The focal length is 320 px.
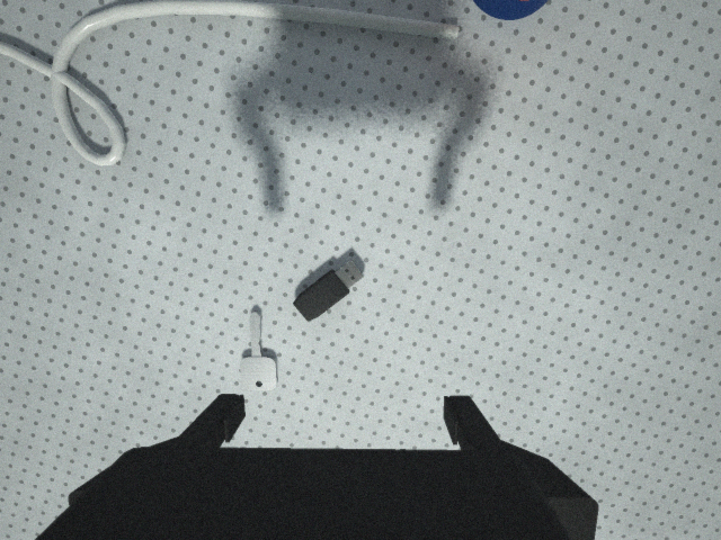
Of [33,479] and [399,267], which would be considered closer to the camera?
[399,267]

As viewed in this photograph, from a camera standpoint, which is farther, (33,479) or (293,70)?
(33,479)

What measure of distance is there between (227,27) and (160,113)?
0.056 m

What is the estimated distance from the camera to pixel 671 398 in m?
0.194

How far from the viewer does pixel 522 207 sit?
0.576 feet

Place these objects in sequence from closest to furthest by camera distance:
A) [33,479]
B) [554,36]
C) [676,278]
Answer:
[554,36], [676,278], [33,479]

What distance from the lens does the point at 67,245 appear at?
0.593 feet

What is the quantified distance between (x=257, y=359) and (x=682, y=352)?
0.252 m

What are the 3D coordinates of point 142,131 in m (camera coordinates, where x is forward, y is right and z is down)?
(0.170, -0.116, -0.074)

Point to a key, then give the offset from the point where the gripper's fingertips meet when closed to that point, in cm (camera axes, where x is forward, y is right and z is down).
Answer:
[258,361], offset (6.5, -5.4, 0.2)

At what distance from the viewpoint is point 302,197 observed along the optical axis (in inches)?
6.90

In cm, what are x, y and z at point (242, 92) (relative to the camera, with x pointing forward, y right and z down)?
(16.7, -6.2, -9.3)

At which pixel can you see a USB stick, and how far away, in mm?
(327, 290), 177 mm

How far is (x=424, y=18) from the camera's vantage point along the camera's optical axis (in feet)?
0.526

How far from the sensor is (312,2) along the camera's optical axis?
15.9 cm

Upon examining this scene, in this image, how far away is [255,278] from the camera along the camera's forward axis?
18.3cm

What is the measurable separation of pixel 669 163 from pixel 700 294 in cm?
7.8

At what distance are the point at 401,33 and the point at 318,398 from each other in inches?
8.18

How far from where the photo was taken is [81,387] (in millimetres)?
195
